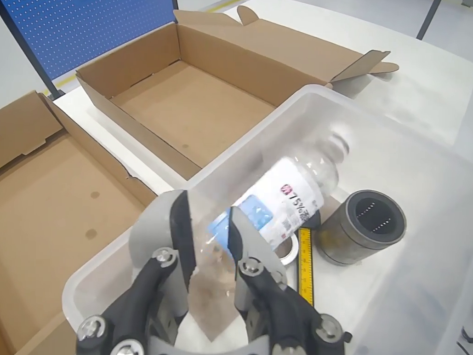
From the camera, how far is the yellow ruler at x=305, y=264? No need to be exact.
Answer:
Its depth is about 227 millimetres.
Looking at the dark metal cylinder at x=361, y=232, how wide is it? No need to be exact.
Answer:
About 51 millimetres.
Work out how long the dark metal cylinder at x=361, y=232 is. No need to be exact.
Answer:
I'd say 82 millimetres.
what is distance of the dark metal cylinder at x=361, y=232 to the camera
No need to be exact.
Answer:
171 millimetres from the camera.
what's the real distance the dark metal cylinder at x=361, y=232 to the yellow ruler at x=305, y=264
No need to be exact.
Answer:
They're about 71 millimetres apart.
